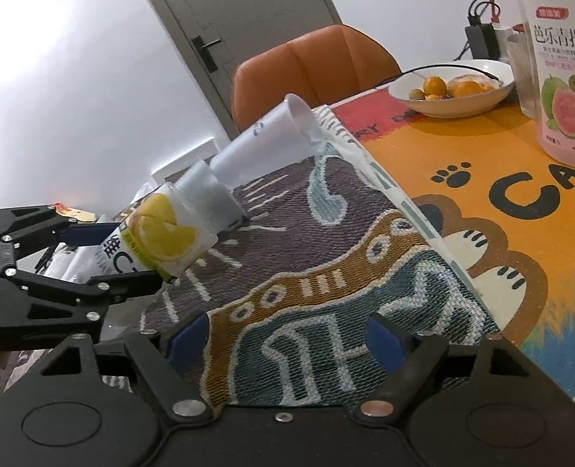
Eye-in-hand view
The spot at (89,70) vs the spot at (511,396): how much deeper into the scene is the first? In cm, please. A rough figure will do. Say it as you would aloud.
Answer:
One hundred thirty-seven centimetres
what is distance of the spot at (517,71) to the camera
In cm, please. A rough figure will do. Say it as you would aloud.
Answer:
Twenty-seven centimetres
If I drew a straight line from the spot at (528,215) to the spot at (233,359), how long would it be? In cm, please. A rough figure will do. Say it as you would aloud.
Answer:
Twenty-five centimetres
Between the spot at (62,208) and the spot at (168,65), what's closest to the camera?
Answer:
The spot at (168,65)
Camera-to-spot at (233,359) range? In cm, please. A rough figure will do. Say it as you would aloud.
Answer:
Twenty centimetres
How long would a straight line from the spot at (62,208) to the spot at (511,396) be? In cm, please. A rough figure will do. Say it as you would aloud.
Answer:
Two hundred thirty-three centimetres
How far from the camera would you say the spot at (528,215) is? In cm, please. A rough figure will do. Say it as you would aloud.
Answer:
Twenty centimetres
